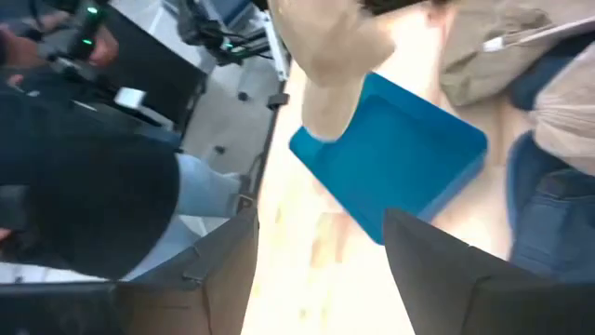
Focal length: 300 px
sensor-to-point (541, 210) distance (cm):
31.7
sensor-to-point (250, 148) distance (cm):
195.3
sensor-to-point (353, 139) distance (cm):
53.9
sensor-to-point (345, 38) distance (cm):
24.7
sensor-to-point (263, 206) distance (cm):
60.5
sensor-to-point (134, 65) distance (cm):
214.4
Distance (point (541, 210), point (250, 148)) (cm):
173.6
